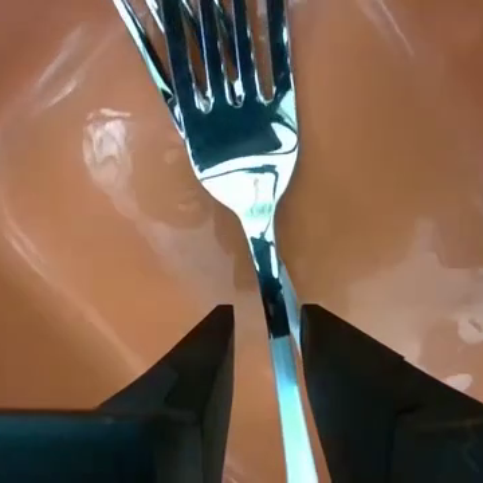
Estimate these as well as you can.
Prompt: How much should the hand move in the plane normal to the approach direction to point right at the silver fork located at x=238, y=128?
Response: Left by 0.7 centimeters, up by 4.6 centimeters.

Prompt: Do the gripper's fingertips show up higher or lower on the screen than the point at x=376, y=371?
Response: Higher.

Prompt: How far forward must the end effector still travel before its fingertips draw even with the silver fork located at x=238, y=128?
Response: 1.0 centimeters.

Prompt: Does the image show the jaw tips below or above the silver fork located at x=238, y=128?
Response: Below.

